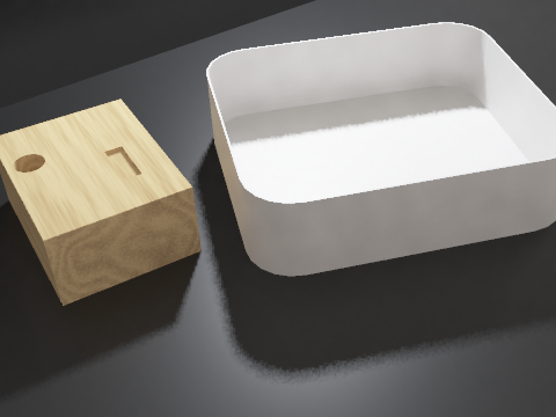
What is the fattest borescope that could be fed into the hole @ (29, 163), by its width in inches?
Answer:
1.1 inches
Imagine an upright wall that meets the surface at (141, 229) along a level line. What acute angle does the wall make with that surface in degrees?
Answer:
0 degrees
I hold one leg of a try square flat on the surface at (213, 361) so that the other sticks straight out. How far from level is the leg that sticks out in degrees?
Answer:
90 degrees
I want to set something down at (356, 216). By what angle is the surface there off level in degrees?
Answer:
90 degrees
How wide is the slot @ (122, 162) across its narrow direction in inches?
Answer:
0.7 inches
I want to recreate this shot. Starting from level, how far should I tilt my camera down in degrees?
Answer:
39 degrees
